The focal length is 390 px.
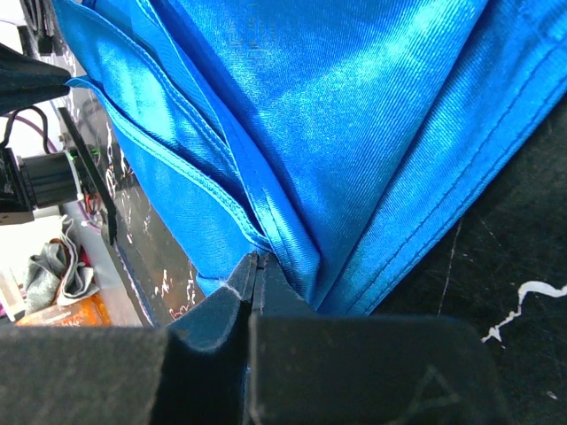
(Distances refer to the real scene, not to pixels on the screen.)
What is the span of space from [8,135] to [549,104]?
1.737ft

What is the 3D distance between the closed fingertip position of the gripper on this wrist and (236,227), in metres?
0.025

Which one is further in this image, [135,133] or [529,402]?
[135,133]

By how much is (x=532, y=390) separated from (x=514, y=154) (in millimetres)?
55

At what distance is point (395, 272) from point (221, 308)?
50 millimetres

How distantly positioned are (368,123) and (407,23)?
25 millimetres

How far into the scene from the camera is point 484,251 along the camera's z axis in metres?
0.089

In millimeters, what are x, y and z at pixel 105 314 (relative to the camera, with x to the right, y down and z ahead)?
(-337, 194, 716)

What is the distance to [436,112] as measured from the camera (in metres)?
0.088

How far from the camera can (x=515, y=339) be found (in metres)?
0.088

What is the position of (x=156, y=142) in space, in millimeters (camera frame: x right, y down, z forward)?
(-65, -36, 195)

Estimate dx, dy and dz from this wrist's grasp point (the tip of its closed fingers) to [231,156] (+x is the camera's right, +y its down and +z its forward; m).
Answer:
(-0.011, -0.042, 0.007)

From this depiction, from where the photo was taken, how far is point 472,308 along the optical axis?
95 mm

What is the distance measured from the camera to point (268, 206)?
0.455ft

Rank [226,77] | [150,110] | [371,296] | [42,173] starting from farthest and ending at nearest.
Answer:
[42,173], [150,110], [226,77], [371,296]

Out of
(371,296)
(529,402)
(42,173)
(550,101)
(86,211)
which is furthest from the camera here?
(86,211)

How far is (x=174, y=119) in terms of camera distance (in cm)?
18.4

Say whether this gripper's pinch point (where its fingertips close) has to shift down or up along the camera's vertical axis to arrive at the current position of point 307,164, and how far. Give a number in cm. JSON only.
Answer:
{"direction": "up", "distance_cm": 3.5}

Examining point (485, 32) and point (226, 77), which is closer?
point (485, 32)

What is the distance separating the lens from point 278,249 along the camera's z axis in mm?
139

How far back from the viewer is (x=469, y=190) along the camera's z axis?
0.086 metres

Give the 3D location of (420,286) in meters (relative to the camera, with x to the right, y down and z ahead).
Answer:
(0.038, 0.020, 0.106)

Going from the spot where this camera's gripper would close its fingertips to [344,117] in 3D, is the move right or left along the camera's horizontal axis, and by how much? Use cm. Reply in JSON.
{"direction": "right", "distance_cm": 2.7}

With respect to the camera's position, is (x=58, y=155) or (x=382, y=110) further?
(x=58, y=155)

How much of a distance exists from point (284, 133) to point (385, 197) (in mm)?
43

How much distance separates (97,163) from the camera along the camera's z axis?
418 mm

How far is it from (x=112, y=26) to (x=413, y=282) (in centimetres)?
19.1
